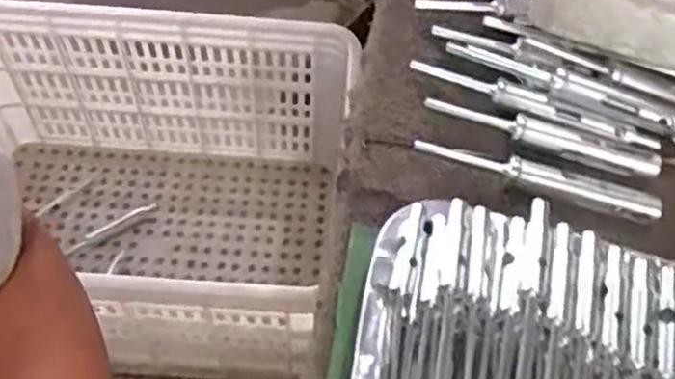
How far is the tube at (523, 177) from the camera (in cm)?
43.2
